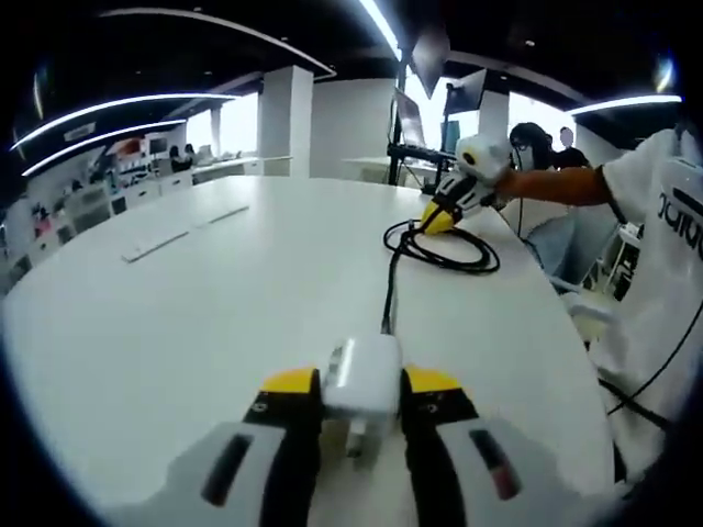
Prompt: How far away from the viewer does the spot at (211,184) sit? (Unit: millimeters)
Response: 790

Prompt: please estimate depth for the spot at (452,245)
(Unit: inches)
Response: 12.9

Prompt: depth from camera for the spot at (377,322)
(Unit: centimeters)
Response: 18.0

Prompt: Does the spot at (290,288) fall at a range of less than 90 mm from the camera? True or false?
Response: false

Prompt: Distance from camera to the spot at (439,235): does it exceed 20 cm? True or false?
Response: true

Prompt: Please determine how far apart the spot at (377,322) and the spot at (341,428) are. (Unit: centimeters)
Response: 9.4

